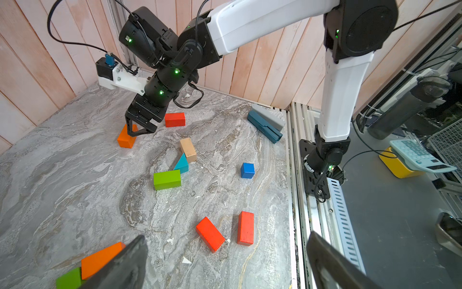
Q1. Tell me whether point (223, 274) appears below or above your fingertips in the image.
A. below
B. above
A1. A. below

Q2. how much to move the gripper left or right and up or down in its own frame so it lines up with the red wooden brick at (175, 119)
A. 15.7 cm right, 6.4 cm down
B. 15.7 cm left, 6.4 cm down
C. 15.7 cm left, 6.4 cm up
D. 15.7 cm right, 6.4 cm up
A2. B. 15.7 cm left, 6.4 cm down

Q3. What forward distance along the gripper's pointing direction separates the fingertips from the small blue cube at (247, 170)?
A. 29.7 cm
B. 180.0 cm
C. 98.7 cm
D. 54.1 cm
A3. A. 29.7 cm

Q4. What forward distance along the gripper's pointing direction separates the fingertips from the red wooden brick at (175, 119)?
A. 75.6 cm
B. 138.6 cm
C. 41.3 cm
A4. C. 41.3 cm

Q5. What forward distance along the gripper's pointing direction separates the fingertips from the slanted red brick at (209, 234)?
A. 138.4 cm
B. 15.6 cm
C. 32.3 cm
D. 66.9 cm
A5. B. 15.6 cm

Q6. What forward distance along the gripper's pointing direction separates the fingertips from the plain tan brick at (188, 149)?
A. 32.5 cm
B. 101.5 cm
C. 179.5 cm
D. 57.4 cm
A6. A. 32.5 cm

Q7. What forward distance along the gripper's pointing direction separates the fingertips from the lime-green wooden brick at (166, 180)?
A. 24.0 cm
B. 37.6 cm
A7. A. 24.0 cm

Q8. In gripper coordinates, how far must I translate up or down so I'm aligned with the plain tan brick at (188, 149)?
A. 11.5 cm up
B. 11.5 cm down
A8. B. 11.5 cm down

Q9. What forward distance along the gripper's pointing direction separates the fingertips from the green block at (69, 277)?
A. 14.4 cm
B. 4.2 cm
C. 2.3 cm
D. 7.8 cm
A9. D. 7.8 cm

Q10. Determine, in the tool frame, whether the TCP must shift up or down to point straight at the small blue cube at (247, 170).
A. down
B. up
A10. A. down

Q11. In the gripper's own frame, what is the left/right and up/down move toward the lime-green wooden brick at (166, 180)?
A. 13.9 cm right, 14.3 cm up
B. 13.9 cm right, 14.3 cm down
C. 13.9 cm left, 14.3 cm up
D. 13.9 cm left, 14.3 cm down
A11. D. 13.9 cm left, 14.3 cm down

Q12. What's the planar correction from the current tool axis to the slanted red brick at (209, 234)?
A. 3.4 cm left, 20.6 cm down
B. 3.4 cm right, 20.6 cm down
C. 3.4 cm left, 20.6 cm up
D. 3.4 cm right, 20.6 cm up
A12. A. 3.4 cm left, 20.6 cm down

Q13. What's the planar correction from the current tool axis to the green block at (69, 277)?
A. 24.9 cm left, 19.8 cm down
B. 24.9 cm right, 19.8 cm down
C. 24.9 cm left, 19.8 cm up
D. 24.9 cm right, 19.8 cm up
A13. A. 24.9 cm left, 19.8 cm down

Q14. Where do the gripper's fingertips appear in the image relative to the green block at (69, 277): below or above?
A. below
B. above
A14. B. above

